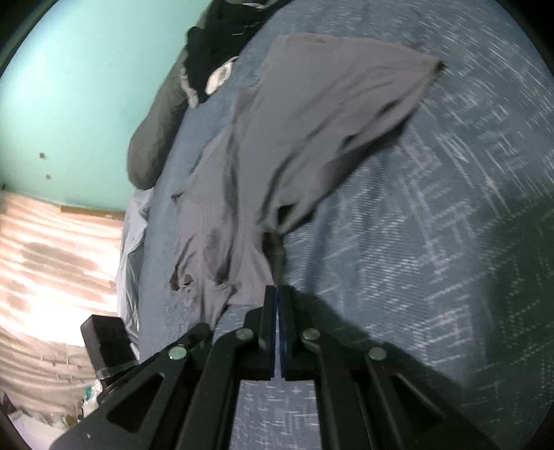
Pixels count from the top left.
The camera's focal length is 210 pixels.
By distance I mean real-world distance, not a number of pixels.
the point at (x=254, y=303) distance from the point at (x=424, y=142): 0.158 m.
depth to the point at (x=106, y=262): 1.455 m.
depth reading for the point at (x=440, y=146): 0.068 m.
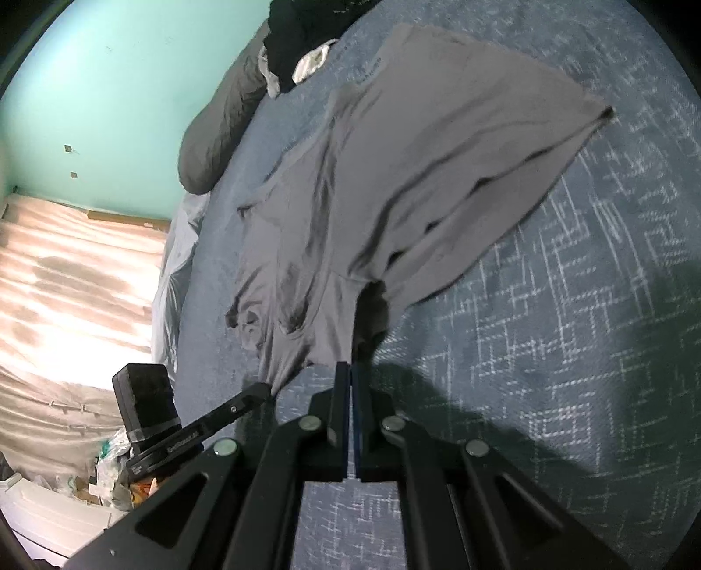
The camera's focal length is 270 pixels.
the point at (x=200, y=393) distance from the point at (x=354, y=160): 0.562 m.
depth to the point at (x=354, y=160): 0.183 m.
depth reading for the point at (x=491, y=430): 0.083 m.
